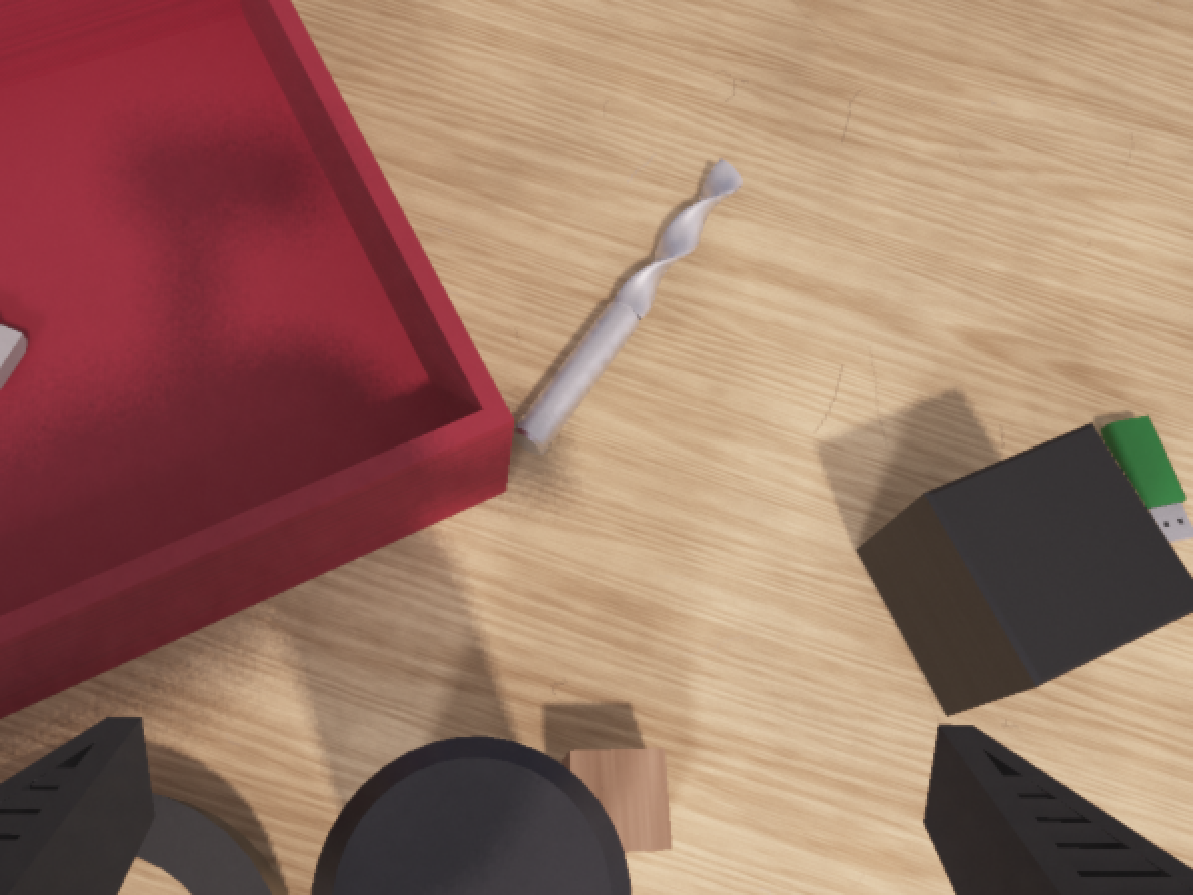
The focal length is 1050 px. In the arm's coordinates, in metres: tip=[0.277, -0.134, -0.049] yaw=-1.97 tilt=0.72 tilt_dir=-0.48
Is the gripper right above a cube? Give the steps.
Cube: pixel (1025, 571)
Going straight down, the gripper lands at: (520, 798)
Error right in the picture ≈ 0.138 m
Error up in the picture ≈ 0.065 m
Picture right, in the arm's axes = (cos(yaw), sin(yaw)) = (cos(-1.97), sin(-1.97)) = (-0.389, -0.921)
Picture up, in the arm's axes = (-sin(yaw), cos(yaw)) = (0.921, -0.389)
Move = error right × picture right + error up × picture up = 0.138 × (-0.389, -0.921) + 0.065 × (0.921, -0.389) = (0.006, -0.152) m
New position = tip + move = (0.277, -0.134) + (0.006, -0.152) = (0.283, -0.286) m
Distance to move = √(0.006² + (-0.152)²) = 0.152 m
Lined up (within 0.02 m)? 0.152 ≥ 0.02, so no
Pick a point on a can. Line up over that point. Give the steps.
Can: pixel (473, 849)
Going straight down, the gripper lands at: (520, 798)
Error right in the picture ≈ -0.008 m
Error up in the picture ≈ -0.008 m
Picture right, in the arm's axes = (cos(yaw), sin(yaw)) = (cos(-1.97), sin(-1.97)) = (-0.389, -0.921)
Picture up, in the arm's axes = (-sin(yaw), cos(yaw)) = (0.921, -0.389)
Move = error right × picture right + error up × picture up = -0.008 × (-0.389, -0.921) + (-0.008) × (0.921, -0.389) = (-0.004, 0.010) m
New position = tip + move = (0.277, -0.134) + (-0.004, 0.010) = (0.273, -0.124) m
Distance to move = √((-0.004)² + 0.010²) = 0.011 m
Lined up before moving (within 0.02 m)? 0.011 < 0.02, so yes
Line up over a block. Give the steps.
Block: pixel (629, 793)
Going straight down, the gripper lands at: (520, 798)
Error right in the picture ≈ 0.035 m
Error up in the picture ≈ 0.009 m
Picture right, in the arm's axes = (cos(yaw), sin(yaw)) = (cos(-1.97), sin(-1.97)) = (-0.389, -0.921)
Picture up, in the arm's axes = (-sin(yaw), cos(yaw)) = (0.921, -0.389)
Move = error right × picture right + error up × picture up = 0.035 × (-0.389, -0.921) + 0.009 × (0.921, -0.389) = (-0.005, -0.036) m
New position = tip + move = (0.277, -0.134) + (-0.005, -0.036) = (0.272, -0.170) m
Distance to move = √((-0.005)² + (-0.036)²) = 0.036 m
Lined up before moving (within 0.02 m)? 0.036 ≥ 0.02, so no
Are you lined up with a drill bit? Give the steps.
Drill bit: pixel (619, 319)
Going straight down, the gripper lands at: (520, 798)
Error right in the picture ≈ 0.036 m
Error up in the picture ≈ 0.161 m
Picture right, in the arm's axes = (cos(yaw), sin(yaw)) = (cos(-1.97), sin(-1.97)) = (-0.389, -0.921)
Picture up, in the arm's axes = (-sin(yaw), cos(yaw)) = (0.921, -0.389)
Move = error right × picture right + error up × picture up = 0.036 × (-0.389, -0.921) + 0.161 × (0.921, -0.389) = (0.134, -0.096) m
New position = tip + move = (0.277, -0.134) + (0.134, -0.096) = (0.411, -0.230) m
Distance to move = √(0.134² + (-0.096)²) = 0.165 m
Lined up (within 0.02 m)? 0.165 ≥ 0.02, so no
